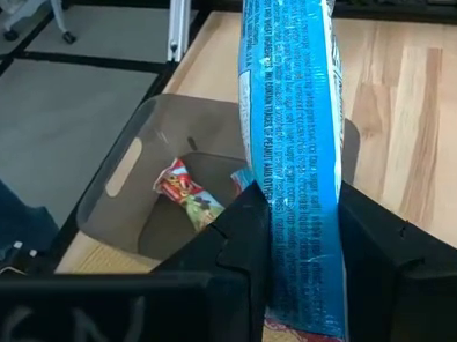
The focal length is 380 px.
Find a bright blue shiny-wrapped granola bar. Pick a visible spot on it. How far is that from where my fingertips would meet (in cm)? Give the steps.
Where the fingertips would meet: at (304, 195), depth ≈ 10.9 cm
Bright blue shiny-wrapped granola bar: at (293, 112), depth ≈ 8.9 cm
Forward = object depth - fingertip depth = 8.9 - 10.9 = -2.0 cm
Right of the fingertips ≈ -0.5 cm
Down from the fingertips ≈ -2.3 cm
Straight-line distance = √(forward² + right² + down²) = √((-2.0)² + (-0.5)² + (-2.3)²) = 3.1 cm
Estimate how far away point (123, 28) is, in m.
2.035
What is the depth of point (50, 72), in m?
1.887
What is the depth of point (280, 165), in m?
0.087
